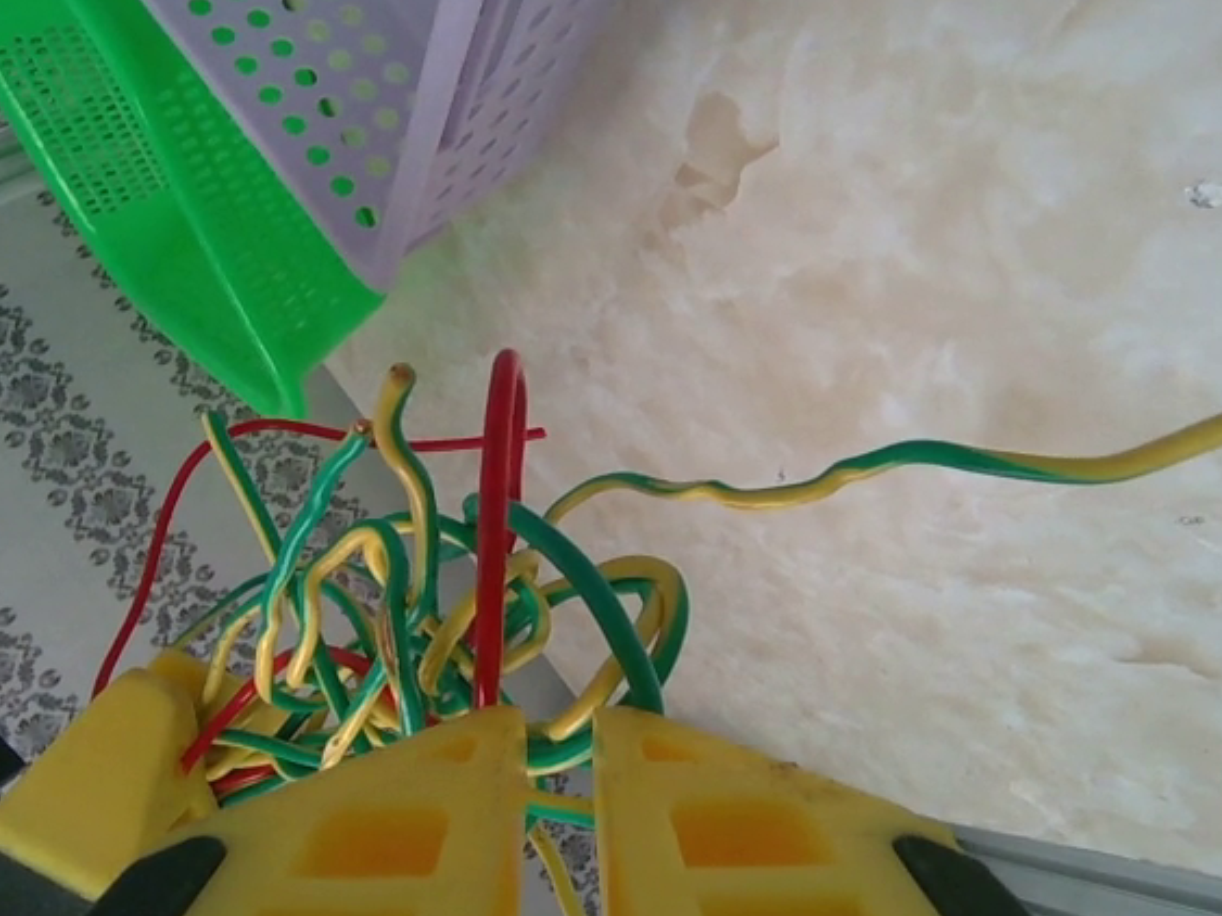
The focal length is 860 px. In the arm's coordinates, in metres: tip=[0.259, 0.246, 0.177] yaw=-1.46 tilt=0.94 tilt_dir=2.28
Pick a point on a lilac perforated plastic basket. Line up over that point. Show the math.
Lilac perforated plastic basket: pixel (393, 40)
Spot straight below the gripper: (1210, 137)
Offset right in the image ≈ -0.257 m
Offset up in the image ≈ -0.077 m, ignoring height (the point only appears above the landing spot because of the viewpoint)
Image right, in the arm's axes = (cos(yaw), sin(yaw)) = (cos(-1.46), sin(-1.46)) = (0.111, -0.994)
Image up, in the arm's axes = (-sin(yaw), cos(yaw)) = (0.994, 0.111)
Move = offset right * image right + offset up * image up = -0.257 * (0.111, -0.994) + (-0.077) * (0.994, 0.111) = (-0.105, 0.247) m
New position = tip + move = (0.259, 0.246) + (-0.105, 0.247) = (0.154, 0.493) m
Length of the move = sqrt((-0.105)^2 + 0.247^2) = 0.268 m
Lined up before the move (within 0.02 m)? 0.268 >= 0.02, so no
